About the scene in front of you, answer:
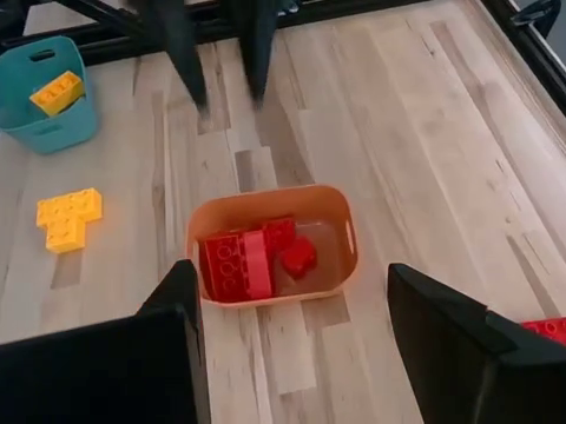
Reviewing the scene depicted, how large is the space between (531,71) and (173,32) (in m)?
0.487

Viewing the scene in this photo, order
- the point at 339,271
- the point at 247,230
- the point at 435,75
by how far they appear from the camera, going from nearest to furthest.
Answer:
1. the point at 339,271
2. the point at 247,230
3. the point at 435,75

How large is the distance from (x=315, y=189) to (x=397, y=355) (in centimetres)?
17.5

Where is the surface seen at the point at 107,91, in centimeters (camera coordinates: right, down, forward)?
(-25.0, -17.3, 56.0)

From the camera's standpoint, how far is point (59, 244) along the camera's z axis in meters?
0.421

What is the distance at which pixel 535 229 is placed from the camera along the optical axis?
383 millimetres

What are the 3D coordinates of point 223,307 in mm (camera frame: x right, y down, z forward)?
(-58, 95, 383)

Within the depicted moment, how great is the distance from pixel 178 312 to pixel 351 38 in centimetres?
58.6

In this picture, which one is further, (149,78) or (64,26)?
(64,26)

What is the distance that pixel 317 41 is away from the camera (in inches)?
22.23

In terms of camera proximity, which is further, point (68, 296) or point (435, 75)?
point (435, 75)

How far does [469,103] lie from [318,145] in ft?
0.666

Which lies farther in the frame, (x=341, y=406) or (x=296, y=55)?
(x=296, y=55)

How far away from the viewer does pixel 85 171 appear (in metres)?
0.491

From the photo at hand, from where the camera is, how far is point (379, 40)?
21.72 inches

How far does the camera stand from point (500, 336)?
64mm

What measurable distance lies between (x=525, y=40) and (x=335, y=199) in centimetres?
37.5

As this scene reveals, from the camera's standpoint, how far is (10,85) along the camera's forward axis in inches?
20.73

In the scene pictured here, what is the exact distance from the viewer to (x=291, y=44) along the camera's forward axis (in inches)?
22.41

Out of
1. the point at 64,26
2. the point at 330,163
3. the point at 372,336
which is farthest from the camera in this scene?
the point at 64,26

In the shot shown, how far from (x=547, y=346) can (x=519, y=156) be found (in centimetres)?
44.4

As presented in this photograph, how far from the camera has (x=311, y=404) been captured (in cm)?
33.1

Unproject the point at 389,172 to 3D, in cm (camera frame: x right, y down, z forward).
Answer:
(12.5, -4.6, 43.9)
